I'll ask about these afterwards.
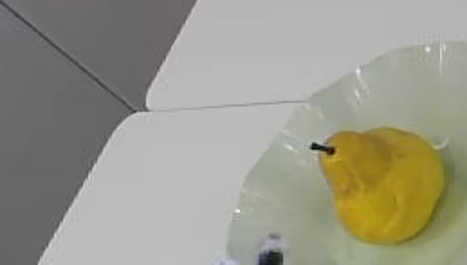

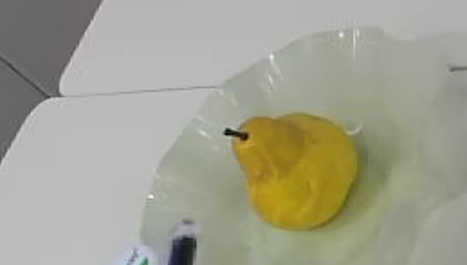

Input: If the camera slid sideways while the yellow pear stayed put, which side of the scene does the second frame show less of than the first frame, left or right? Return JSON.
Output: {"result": "left"}
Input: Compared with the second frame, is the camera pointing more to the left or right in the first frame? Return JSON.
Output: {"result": "left"}
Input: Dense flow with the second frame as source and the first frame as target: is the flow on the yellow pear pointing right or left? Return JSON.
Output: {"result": "right"}
